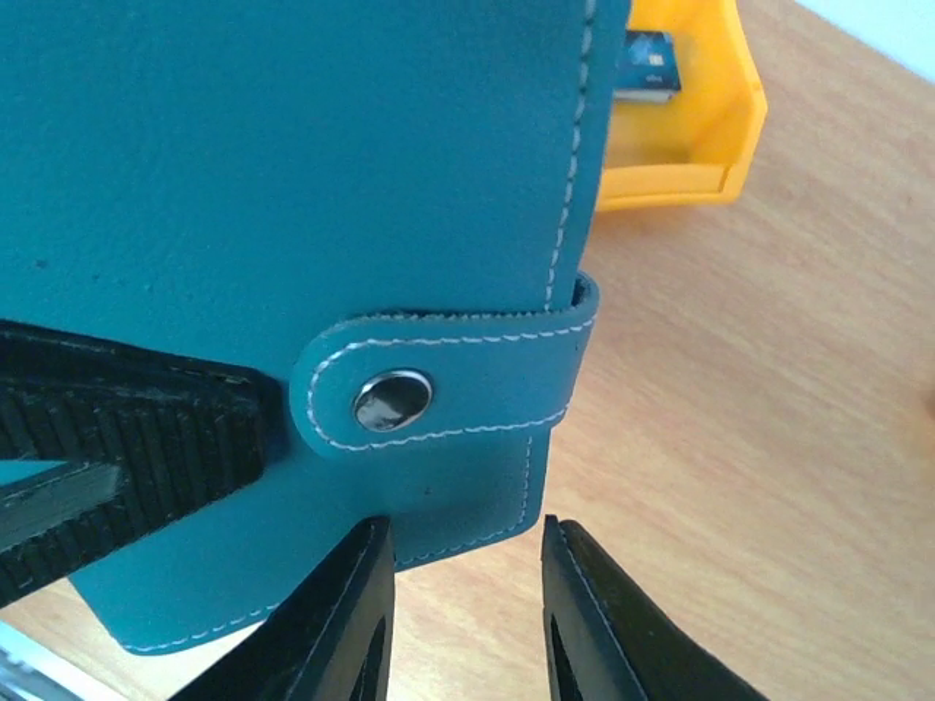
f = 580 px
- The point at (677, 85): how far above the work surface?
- ~1.7 centimetres
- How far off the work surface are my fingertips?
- ~27.6 centimetres
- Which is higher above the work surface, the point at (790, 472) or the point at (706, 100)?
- the point at (706, 100)
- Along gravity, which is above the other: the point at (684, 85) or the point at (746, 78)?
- the point at (746, 78)
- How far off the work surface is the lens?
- ~37.5 centimetres
